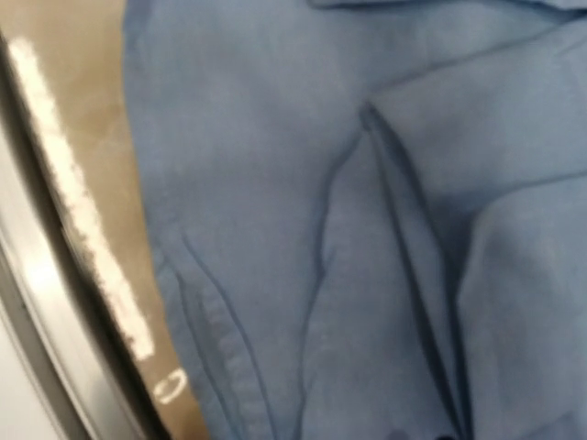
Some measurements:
### Range to point (550,359)? Answer in inches. Leave out the unit.
4.2

### Range to point (378,390)? Answer in inches. Leave out the unit.
4.1

### Range to point (151,236)? Answer in inches. Leave out the unit.
4.2

### Range to point (193,327)? Answer in inches. Leave out the unit.
4.1

### Range to point (202,290)? Answer in inches. Leave out the unit.
4.1

